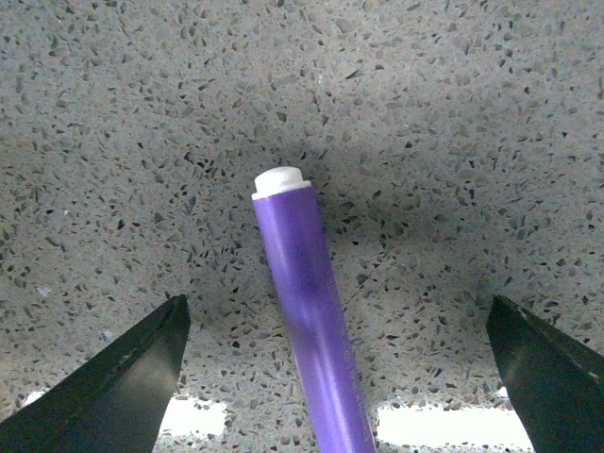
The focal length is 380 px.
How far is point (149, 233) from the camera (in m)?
0.10
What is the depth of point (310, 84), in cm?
9.9
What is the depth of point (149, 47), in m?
0.10
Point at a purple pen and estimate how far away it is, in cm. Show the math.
Position in the image: (286, 207)
Endpoints: (285, 319), (340, 306)
Apparent span = sqrt((340 - 285)^2 + (319 - 306)^2) = 57 px
True span: about 1.4 cm
Depth = focal length * true span / apparent span = 380 * 1.4 / 57 = 9.3 cm
